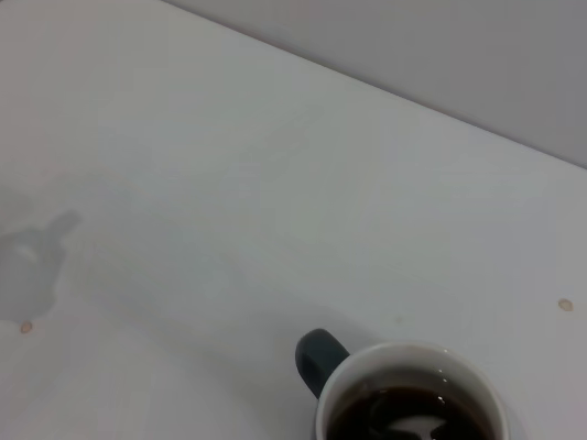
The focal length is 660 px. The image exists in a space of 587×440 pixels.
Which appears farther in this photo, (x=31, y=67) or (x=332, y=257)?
(x=31, y=67)

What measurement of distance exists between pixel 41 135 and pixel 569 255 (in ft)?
1.316

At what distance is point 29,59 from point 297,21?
0.245 m

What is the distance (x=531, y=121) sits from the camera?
466mm

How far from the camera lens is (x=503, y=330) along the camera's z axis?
39.2 centimetres

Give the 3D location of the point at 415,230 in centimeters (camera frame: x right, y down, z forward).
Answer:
(8.2, 0.7, 44.4)

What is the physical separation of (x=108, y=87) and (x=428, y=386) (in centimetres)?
38.5

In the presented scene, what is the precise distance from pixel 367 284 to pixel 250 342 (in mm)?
82

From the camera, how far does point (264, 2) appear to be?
55.5 cm

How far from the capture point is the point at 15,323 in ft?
1.389

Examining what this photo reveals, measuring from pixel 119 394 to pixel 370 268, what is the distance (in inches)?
6.61

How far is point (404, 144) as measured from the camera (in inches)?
19.55

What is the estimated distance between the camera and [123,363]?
1.308 feet

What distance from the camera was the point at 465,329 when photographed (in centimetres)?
39.4

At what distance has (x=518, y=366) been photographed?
376mm

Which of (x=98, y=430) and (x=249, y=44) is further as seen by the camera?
(x=249, y=44)

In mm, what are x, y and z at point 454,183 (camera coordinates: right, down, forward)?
(114, -26, 468)

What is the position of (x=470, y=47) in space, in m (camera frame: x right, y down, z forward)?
(0.121, -0.117, 0.452)

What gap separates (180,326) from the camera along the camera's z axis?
41.2 centimetres

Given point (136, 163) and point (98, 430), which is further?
point (136, 163)

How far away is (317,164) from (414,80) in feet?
0.336
